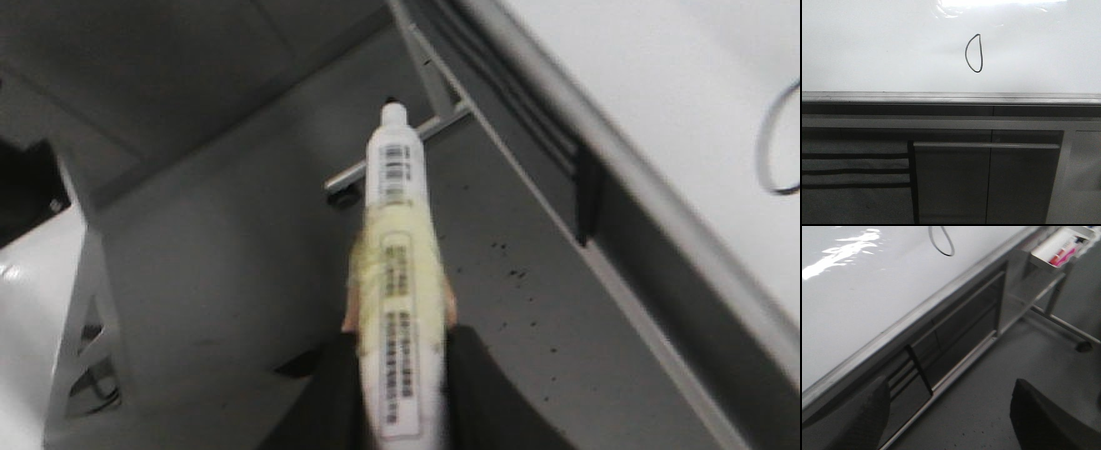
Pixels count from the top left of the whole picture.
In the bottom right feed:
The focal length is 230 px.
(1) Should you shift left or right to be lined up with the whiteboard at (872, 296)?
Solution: Left.
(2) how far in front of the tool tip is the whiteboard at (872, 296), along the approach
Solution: About 22.5 cm.
